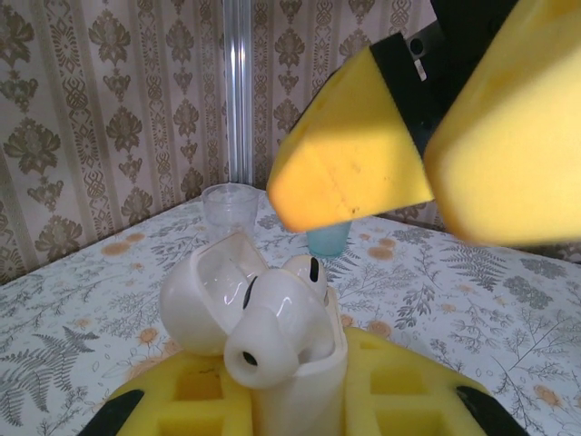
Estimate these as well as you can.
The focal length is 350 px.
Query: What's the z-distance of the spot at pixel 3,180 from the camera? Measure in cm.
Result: ~43.8 centimeters
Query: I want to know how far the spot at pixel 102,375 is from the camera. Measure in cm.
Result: ~33.2 centimeters
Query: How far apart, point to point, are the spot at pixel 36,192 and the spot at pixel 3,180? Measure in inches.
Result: ~1.6 inches
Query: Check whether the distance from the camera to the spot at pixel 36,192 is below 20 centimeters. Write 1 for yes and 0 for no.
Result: 0
